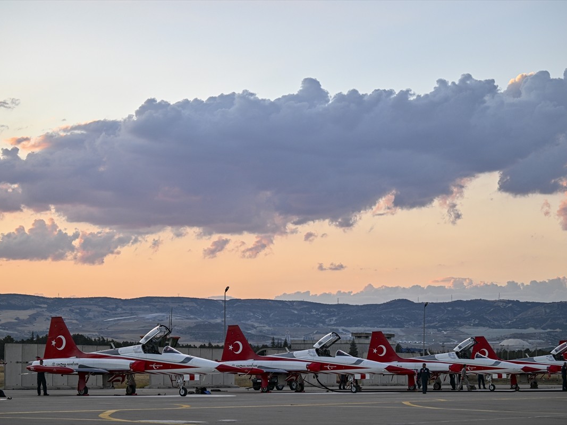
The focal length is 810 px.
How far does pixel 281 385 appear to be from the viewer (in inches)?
1991

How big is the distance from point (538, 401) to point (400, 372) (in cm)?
1918

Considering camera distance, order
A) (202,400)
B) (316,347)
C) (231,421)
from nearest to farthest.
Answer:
(231,421) < (202,400) < (316,347)

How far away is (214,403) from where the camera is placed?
105ft

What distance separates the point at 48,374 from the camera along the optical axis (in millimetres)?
51539

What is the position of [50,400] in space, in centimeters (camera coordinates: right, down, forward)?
(-981, 792, 3400)

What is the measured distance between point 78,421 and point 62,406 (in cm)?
757

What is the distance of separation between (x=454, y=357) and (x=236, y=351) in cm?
1601

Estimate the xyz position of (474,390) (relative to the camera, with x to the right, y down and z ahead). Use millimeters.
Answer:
(12966, 12090, 54921)

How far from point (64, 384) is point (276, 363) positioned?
1402 centimetres

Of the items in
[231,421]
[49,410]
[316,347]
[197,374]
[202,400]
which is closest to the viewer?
[231,421]

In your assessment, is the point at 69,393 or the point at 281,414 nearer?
the point at 281,414

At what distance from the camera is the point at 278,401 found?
33.8 meters

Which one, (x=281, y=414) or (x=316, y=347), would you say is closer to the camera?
(x=281, y=414)

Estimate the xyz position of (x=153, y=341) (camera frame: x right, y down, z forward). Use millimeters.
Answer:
(-7112, 7073, 44380)

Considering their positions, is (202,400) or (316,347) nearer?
(202,400)

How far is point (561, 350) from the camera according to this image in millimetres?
59636

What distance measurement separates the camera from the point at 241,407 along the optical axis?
29431mm

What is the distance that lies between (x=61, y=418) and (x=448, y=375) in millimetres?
57866

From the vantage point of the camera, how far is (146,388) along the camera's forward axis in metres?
55.1

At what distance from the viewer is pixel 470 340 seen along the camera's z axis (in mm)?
57235

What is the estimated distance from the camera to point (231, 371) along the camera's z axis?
46114mm

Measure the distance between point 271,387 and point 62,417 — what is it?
87.7ft
